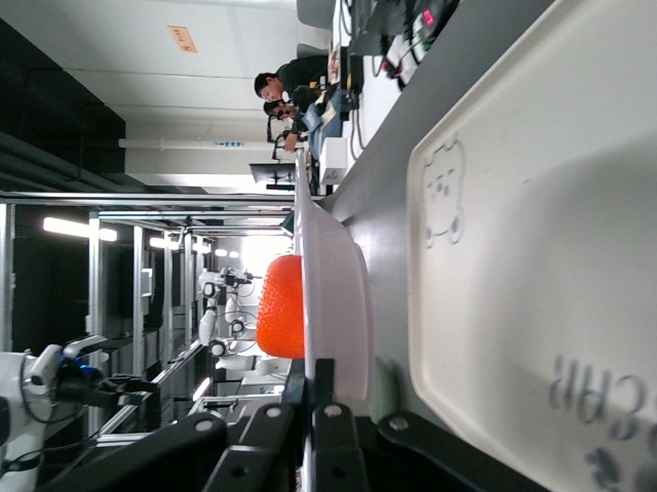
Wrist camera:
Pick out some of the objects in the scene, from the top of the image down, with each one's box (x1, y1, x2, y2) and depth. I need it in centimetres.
white tray: [408, 0, 657, 492], 23.4 cm
white box: [319, 137, 348, 186], 116.2 cm
orange fruit: [256, 254, 304, 359], 21.5 cm

